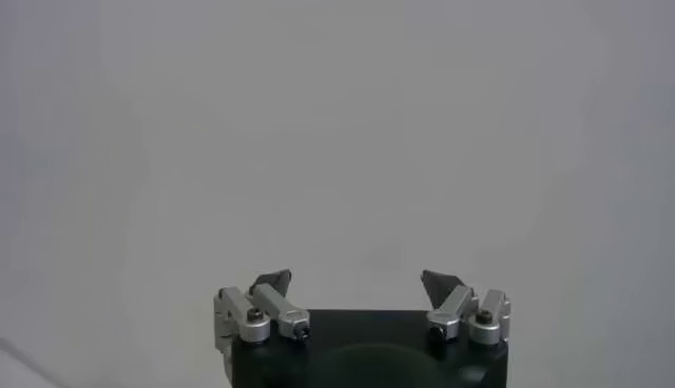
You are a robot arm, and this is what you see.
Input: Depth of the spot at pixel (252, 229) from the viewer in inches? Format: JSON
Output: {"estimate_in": 17.0}
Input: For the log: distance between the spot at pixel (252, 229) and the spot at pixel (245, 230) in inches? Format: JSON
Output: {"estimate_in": 0.4}
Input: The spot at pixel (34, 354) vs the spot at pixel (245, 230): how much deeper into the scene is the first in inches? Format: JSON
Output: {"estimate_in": 5.6}
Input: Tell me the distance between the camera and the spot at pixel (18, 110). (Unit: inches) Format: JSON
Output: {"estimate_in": 22.5}
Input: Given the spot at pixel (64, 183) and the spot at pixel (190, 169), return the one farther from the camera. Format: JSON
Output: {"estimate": "spot at pixel (64, 183)"}
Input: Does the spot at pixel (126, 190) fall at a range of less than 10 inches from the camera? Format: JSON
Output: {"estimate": false}
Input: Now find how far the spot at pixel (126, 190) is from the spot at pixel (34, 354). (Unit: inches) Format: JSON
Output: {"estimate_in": 13.9}
